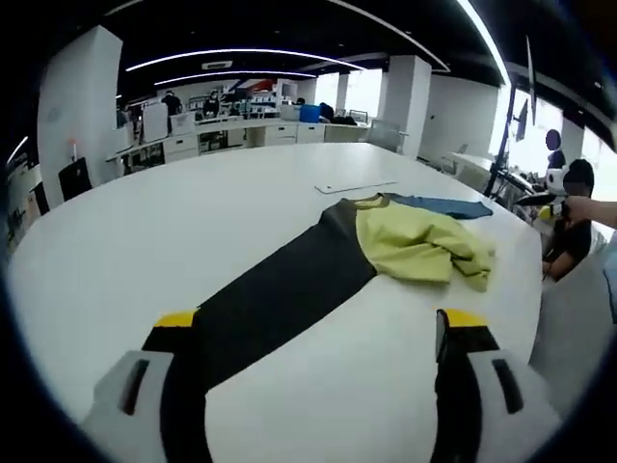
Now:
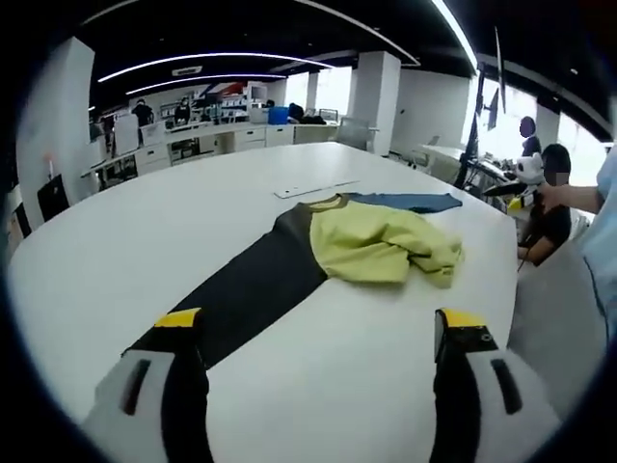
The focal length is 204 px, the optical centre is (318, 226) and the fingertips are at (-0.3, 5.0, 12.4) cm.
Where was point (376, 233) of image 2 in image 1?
[422, 234]
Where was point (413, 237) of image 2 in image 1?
[456, 240]
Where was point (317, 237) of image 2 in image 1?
[364, 234]
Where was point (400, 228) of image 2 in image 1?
[444, 230]
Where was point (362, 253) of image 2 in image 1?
[408, 252]
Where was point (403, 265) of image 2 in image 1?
[447, 266]
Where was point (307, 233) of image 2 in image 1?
[353, 229]
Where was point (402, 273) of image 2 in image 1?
[447, 274]
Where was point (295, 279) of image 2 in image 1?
[345, 272]
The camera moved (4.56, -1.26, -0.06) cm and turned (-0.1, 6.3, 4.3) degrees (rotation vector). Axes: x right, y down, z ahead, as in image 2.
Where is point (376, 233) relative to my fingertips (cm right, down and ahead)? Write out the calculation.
Same point in image 1: (422, 234)
Lens distortion: too large to triangulate
Depth ≈ 34.8 cm
Right of the camera ≈ 10.2 cm
Down from the camera ≈ 1.3 cm
From the fingertips = (right, down, depth) - fingertips = (10.2, 1.3, 34.8) - (-0.3, 5.0, 12.4) = (10.5, -3.7, 22.4) cm
Would the fingertips close on that exact spot? no
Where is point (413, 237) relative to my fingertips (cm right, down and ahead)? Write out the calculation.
Same point in image 1: (456, 240)
Lens distortion: too large to triangulate
Depth ≈ 32.6 cm
Right of the camera ≈ 16.4 cm
Down from the camera ≈ 2.0 cm
From the fingertips = (right, down, depth) - fingertips = (16.4, 2.0, 32.6) - (-0.3, 5.0, 12.4) = (16.7, -3.0, 20.2) cm
Would the fingertips close on that exact spot? no
